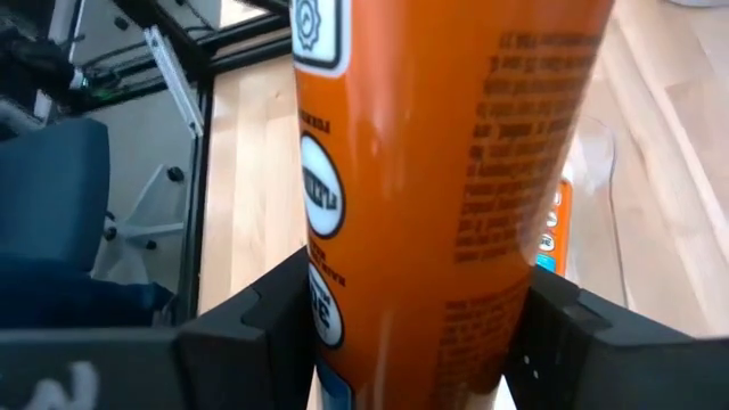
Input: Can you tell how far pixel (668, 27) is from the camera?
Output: 40.5 centimeters.
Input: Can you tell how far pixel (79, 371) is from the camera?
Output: 3.5 centimeters.
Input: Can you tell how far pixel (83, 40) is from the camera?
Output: 222.8 centimeters.
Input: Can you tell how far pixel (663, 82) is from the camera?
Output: 38.7 centimeters.
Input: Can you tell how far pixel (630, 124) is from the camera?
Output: 38.3 centimeters.
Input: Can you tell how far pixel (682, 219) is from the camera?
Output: 34.2 centimeters.
